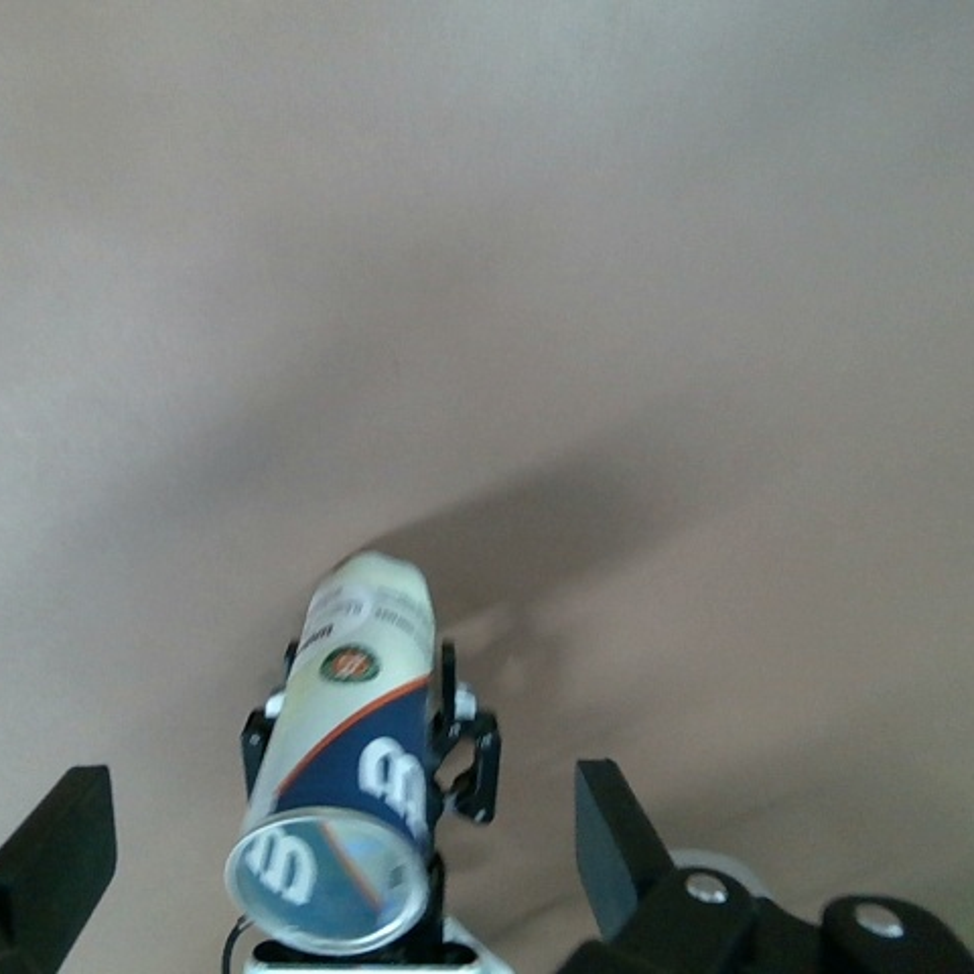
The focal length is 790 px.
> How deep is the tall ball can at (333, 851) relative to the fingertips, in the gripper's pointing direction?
11.1 cm.
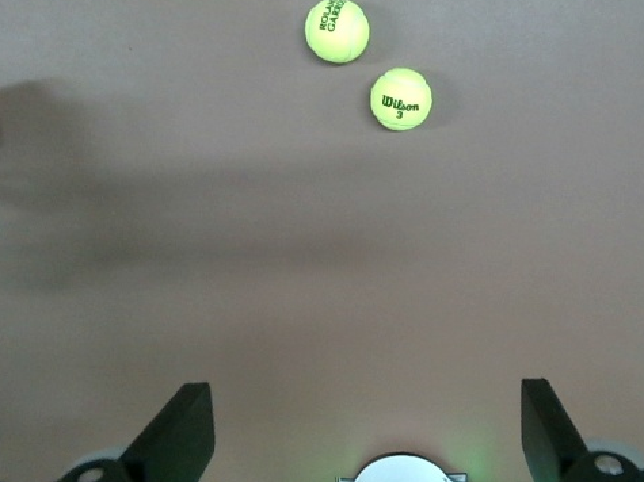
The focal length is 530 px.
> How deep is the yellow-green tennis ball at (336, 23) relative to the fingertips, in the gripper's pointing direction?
39.5 cm.
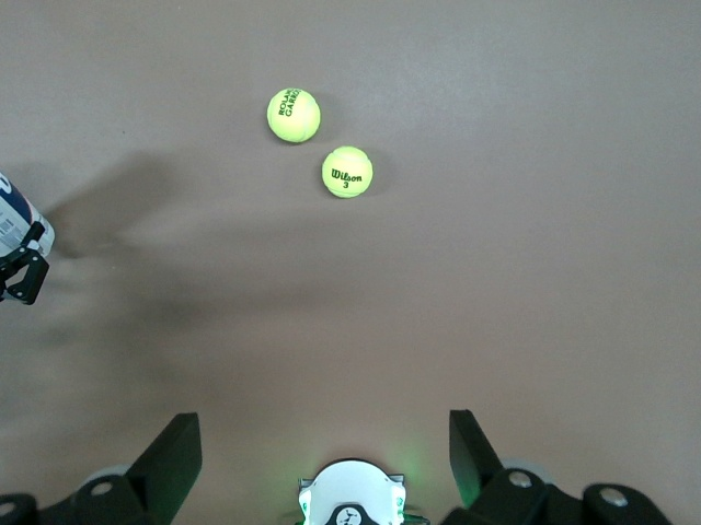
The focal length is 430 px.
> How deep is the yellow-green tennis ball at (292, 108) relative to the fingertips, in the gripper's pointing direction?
38.4 cm.
